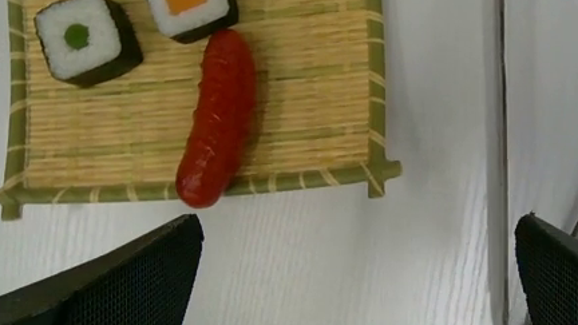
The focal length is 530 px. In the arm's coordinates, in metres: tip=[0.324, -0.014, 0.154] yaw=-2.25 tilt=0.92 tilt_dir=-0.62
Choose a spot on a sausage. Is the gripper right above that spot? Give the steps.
Sausage: pixel (224, 115)
Going straight down, the gripper lands at: (373, 201)
Offset right in the image ≈ -0.075 m
Offset up in the image ≈ 0.044 m
Image right, in the arm's axes = (cos(yaw), sin(yaw)) = (cos(-2.25), sin(-2.25)) = (-0.628, -0.778)
Image up, in the arm's axes = (-sin(yaw), cos(yaw)) = (0.778, -0.628)
Move = offset right * image right + offset up * image up = -0.075 * (-0.628, -0.778) + 0.044 * (0.778, -0.628) = (0.081, 0.031) m
Target = tip + move = (0.324, -0.014) + (0.081, 0.031) = (0.405, 0.017) m
Length of the move = sqrt(0.081^2 + 0.031^2) = 0.087 m
Lined up (within 0.02 m)? 0.087 >= 0.02, so no
